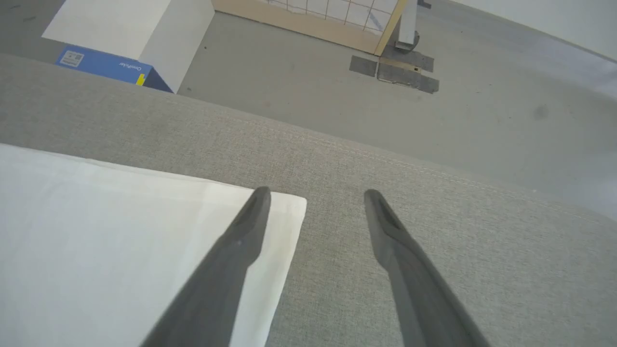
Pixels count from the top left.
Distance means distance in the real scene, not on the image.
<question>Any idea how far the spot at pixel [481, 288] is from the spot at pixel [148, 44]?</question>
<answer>61.7 centimetres.</answer>
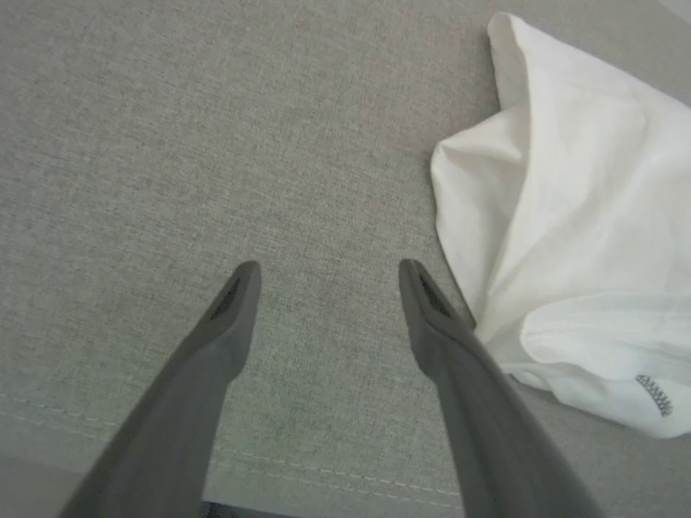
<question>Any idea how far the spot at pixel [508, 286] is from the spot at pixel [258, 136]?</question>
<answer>12.8 centimetres.</answer>
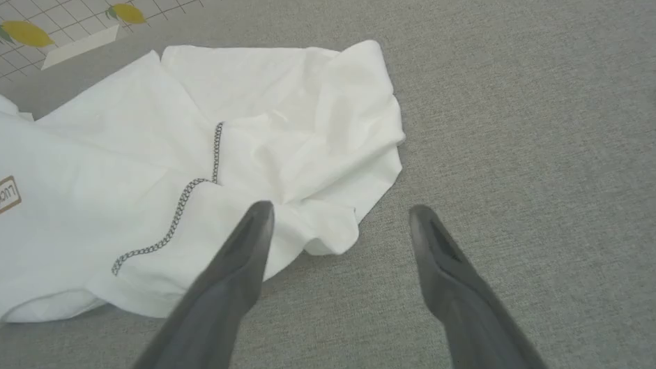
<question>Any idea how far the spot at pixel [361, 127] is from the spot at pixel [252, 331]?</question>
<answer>13.1 centimetres.</answer>
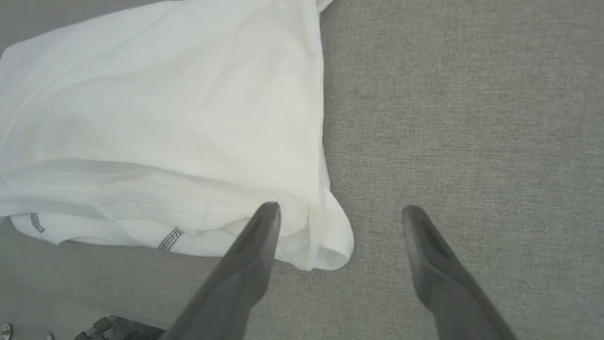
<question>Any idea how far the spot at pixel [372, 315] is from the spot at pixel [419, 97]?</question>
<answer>12.7 centimetres.</answer>
